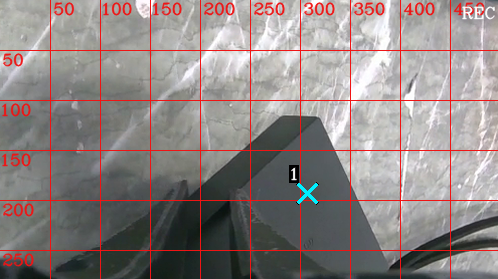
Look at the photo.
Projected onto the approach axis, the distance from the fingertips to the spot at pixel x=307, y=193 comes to 1.8 centimeters.
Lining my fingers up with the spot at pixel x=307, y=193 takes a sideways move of 4.3 centimeters right.
